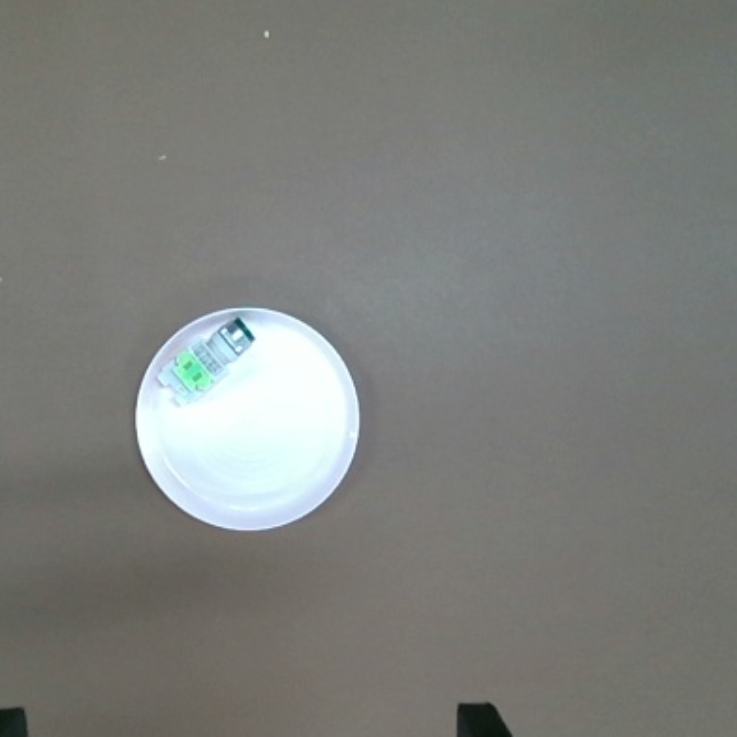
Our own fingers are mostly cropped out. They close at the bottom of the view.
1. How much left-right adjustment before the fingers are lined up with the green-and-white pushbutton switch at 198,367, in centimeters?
Roughly 6.0 centimeters left for the green-and-white pushbutton switch at 198,367.
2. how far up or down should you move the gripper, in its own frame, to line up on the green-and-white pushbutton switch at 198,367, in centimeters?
For the arm to point straight at the green-and-white pushbutton switch at 198,367, its up/down shift in gripper coordinates is 8.0 centimeters up.
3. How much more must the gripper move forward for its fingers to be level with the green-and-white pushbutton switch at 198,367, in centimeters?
About 43.2 centimeters along the axis.
